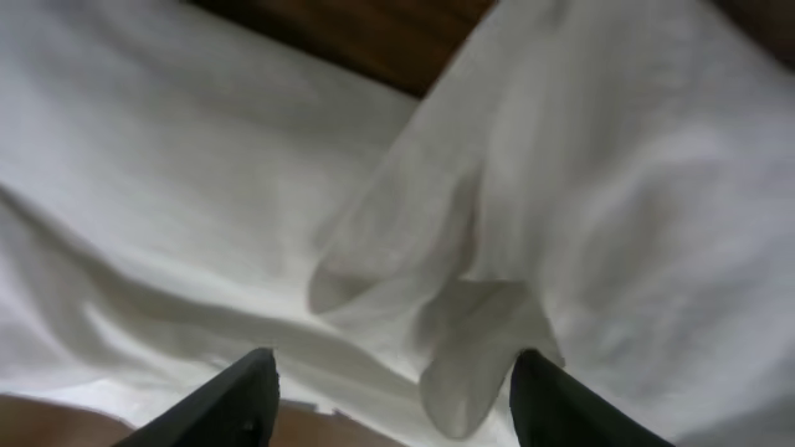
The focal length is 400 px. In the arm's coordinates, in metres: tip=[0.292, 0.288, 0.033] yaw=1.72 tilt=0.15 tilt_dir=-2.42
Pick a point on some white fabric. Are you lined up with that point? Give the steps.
White fabric: pixel (550, 212)
Going straight down, the gripper lands at: (399, 321)
Error right in the image ≈ 0.040 m
Error up in the image ≈ 0.031 m
Image right, in the arm's axes = (cos(yaw), sin(yaw)) = (cos(1.72), sin(1.72)) = (-0.149, 0.989)
Image up, in the arm's axes = (-sin(yaw), cos(yaw)) = (-0.989, -0.149)
Move = error right · image right + error up · image up = 0.040 · (-0.149, 0.989) + 0.031 · (-0.989, -0.149) = (-0.037, 0.035) m
Target = tip + move = (0.292, 0.288) + (-0.037, 0.035) = (0.255, 0.323) m
Length of the move = √((-0.037)² + 0.035²) = 0.051 m
Lined up (within 0.02 m)? 0.051 ≥ 0.02, so no
